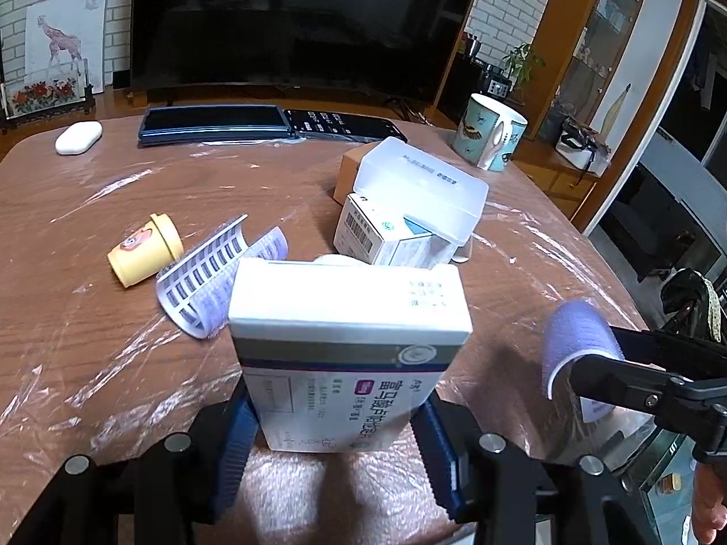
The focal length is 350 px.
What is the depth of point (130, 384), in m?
0.152
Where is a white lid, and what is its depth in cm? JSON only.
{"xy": [433, 193], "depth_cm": 19.6}
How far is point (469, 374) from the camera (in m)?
0.200
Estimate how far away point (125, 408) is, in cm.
14.3
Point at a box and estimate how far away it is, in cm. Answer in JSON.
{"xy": [340, 349], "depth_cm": 6.8}
